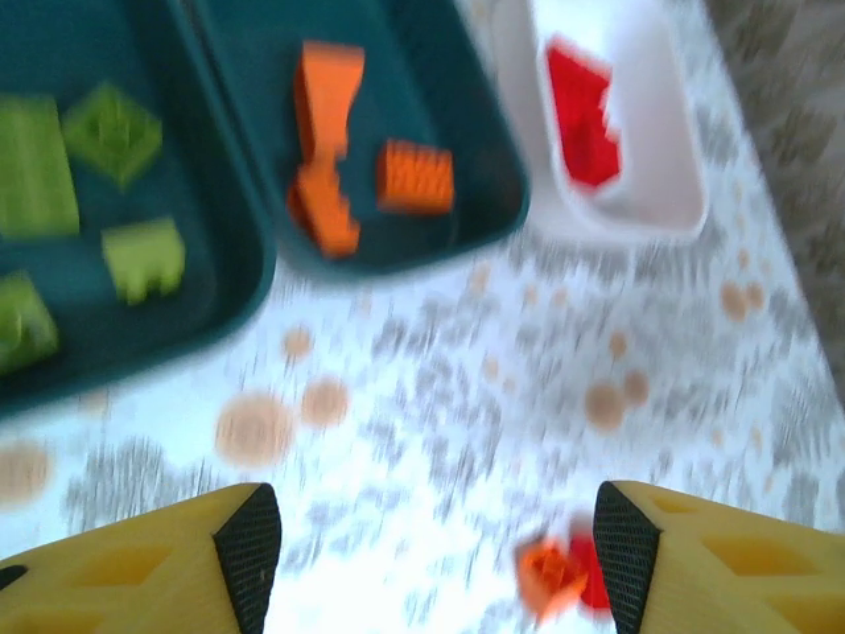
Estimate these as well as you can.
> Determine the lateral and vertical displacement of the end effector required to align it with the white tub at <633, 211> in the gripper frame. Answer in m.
right by 0.180, down by 0.042
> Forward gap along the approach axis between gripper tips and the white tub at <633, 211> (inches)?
15.1
